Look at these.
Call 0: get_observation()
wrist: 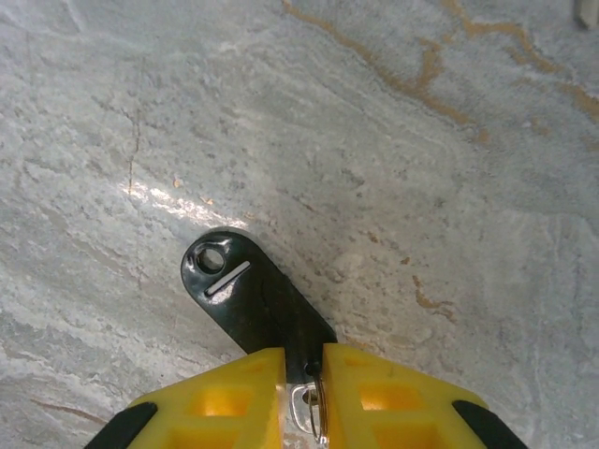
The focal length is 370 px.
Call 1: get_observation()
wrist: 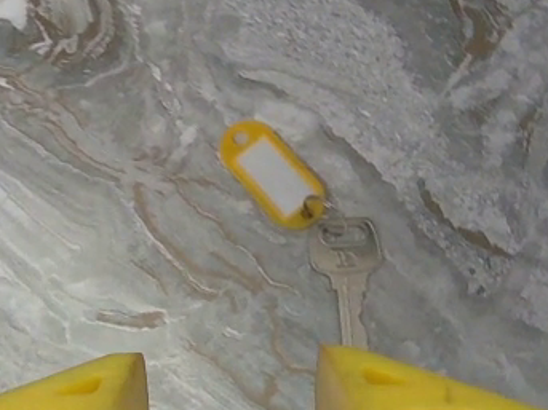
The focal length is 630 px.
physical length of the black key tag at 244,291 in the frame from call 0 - 0.046 m
